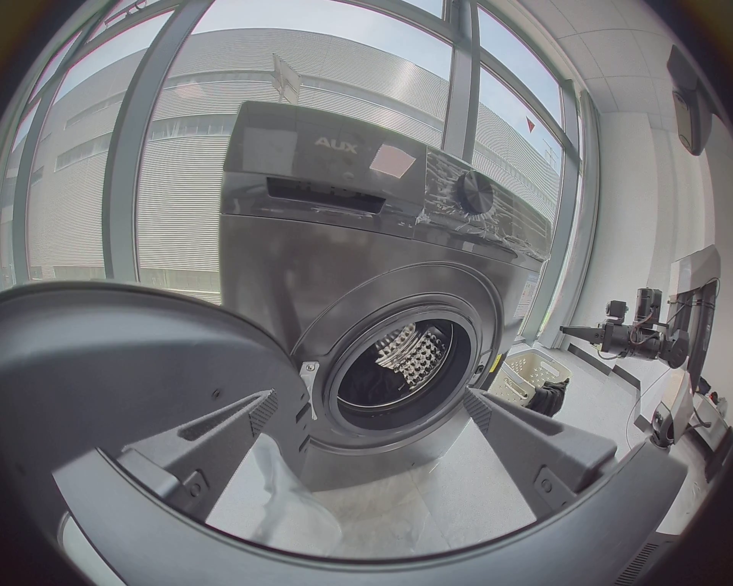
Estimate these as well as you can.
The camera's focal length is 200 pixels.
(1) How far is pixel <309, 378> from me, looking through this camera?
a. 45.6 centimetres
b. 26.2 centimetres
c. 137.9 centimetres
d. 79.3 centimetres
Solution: b
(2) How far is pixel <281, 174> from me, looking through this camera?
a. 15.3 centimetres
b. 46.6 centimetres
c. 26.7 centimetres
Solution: a
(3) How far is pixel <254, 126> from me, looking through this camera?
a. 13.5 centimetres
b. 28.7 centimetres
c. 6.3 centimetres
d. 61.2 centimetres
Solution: a
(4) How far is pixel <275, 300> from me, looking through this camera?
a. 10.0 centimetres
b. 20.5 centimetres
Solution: b
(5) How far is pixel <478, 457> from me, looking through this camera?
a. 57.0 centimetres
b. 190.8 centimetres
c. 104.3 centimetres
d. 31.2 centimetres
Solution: a
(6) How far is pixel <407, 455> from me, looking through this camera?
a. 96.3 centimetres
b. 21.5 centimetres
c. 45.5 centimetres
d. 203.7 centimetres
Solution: c
